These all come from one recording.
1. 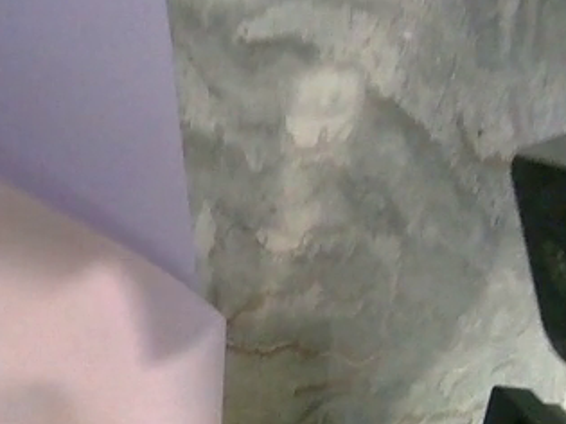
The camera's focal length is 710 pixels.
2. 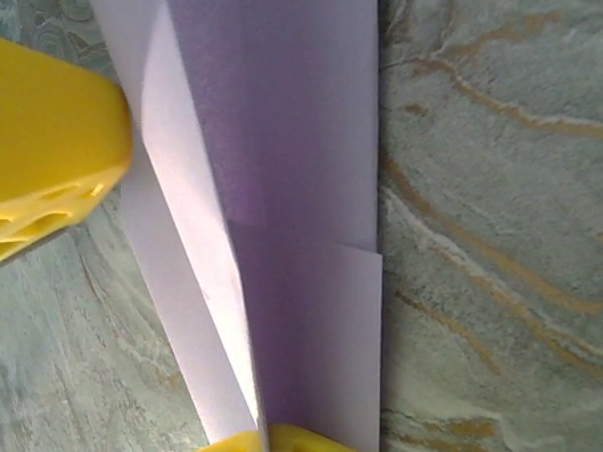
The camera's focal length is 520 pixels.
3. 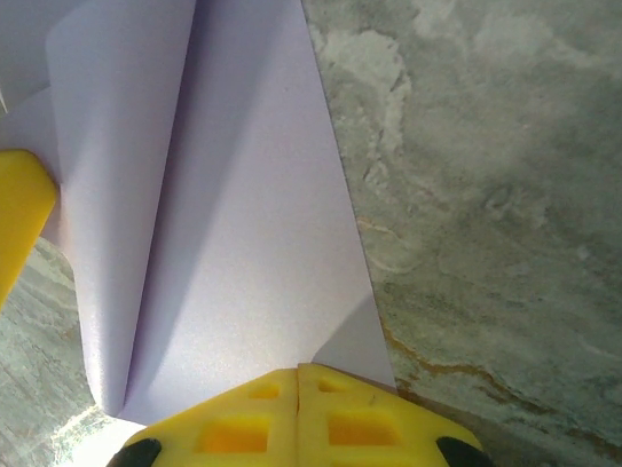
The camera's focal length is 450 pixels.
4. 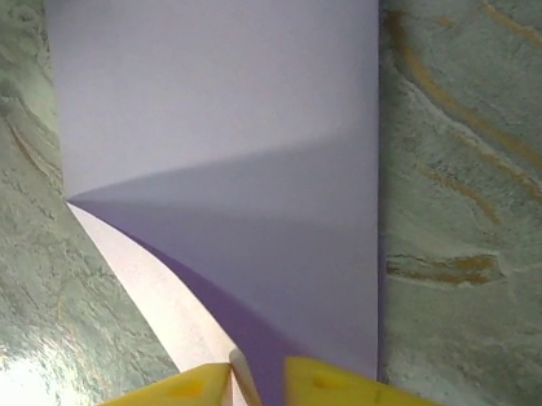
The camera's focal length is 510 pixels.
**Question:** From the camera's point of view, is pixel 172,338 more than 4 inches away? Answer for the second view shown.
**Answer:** yes

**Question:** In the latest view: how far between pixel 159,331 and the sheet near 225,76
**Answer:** 3.0 inches

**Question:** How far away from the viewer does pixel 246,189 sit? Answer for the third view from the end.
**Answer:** 3.8 inches

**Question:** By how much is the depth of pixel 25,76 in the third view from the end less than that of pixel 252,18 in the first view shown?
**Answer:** 1.6 inches

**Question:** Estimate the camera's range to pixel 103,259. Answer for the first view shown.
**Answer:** 3.9 inches

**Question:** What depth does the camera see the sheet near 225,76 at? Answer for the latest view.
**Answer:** 4.7 inches

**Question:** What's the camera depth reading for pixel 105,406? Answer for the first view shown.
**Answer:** 4.0 inches

